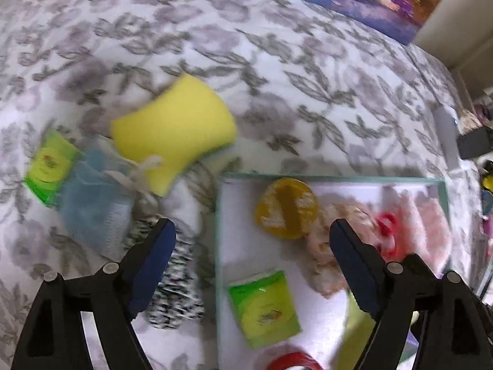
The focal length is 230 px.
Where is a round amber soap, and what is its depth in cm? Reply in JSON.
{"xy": [286, 208], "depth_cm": 17.9}
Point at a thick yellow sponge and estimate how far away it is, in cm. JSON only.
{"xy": [174, 128], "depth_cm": 17.4}
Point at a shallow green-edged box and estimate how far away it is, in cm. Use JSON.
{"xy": [330, 179], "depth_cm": 19.6}
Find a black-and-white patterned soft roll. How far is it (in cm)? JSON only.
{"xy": [174, 288], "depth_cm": 14.8}
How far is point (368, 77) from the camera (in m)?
0.283
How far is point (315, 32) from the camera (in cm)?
28.5
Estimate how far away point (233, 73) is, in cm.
23.9
